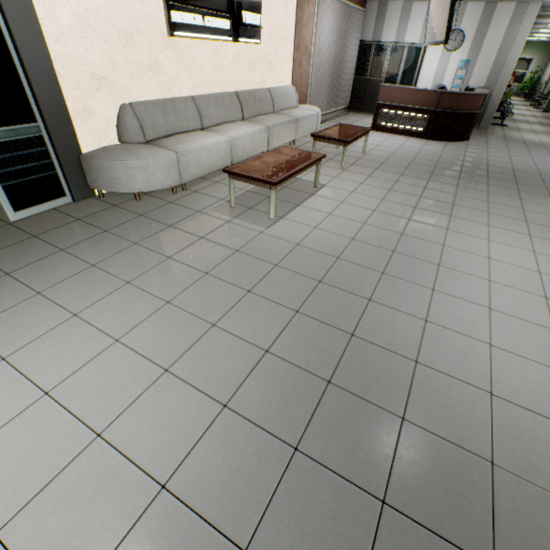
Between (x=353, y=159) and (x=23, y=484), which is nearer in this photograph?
(x=23, y=484)

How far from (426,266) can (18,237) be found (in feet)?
14.7

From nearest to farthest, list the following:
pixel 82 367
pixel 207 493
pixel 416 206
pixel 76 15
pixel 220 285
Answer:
pixel 207 493
pixel 82 367
pixel 220 285
pixel 76 15
pixel 416 206

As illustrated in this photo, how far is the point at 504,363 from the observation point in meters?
2.22

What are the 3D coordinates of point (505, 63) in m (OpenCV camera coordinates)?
(7.15, -6.57, 9.00)

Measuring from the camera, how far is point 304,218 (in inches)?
159

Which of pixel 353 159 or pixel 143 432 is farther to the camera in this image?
pixel 353 159

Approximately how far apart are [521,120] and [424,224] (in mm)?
13258

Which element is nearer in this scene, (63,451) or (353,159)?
(63,451)

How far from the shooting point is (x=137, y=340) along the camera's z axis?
2288mm

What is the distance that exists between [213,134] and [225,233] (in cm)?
235

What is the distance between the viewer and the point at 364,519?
1.45 m

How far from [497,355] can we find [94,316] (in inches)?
126

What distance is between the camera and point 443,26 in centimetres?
507

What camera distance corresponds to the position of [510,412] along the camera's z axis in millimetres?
1910

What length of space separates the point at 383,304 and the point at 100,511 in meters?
2.37

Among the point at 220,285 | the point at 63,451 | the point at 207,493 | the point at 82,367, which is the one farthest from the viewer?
the point at 220,285

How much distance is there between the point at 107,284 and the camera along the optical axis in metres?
2.78

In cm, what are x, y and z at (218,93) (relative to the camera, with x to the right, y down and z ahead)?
(-103, -335, 551)

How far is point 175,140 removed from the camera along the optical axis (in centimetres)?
448

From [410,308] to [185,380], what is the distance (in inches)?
77.9

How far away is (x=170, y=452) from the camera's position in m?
1.67

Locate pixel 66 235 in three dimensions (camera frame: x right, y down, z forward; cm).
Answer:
(-233, -45, 344)
